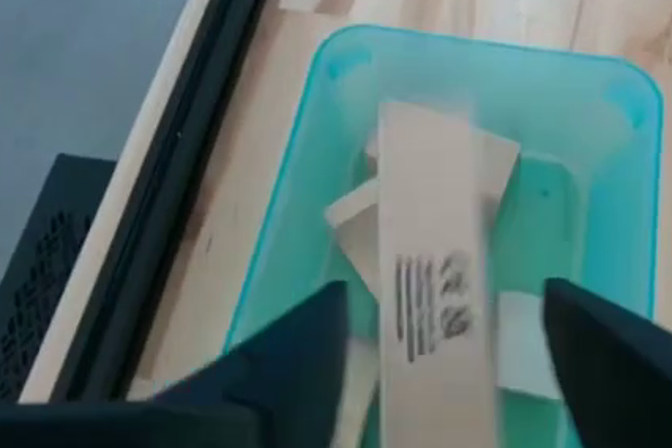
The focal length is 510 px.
To center the gripper's aim on the long plain tan wooden bar at 433,305, which vertical direction in the camera picture? Answer in JSON.
Answer: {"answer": "down"}
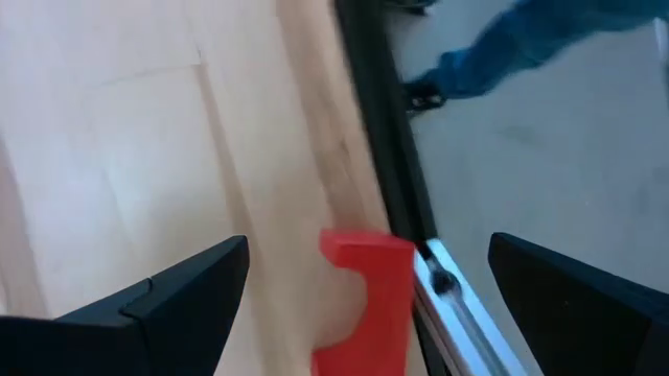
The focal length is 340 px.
To center the gripper's aim on the red arch block at 389,298, which vertical direction in the camera picture? Answer in JSON.
Answer: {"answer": "down"}
